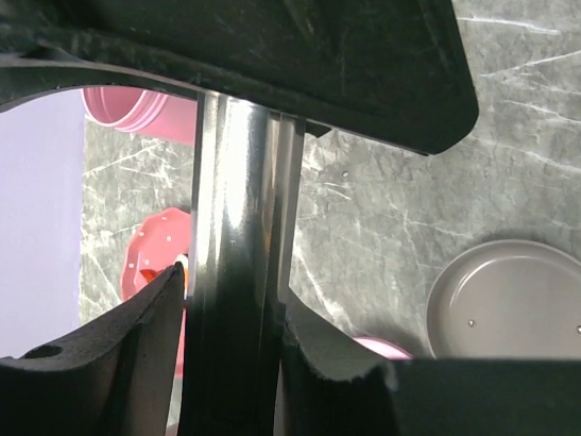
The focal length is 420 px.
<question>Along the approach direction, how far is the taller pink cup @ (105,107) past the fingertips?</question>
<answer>Looks like 23.8 cm.</answer>
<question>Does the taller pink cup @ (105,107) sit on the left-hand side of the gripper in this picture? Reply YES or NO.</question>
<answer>YES</answer>
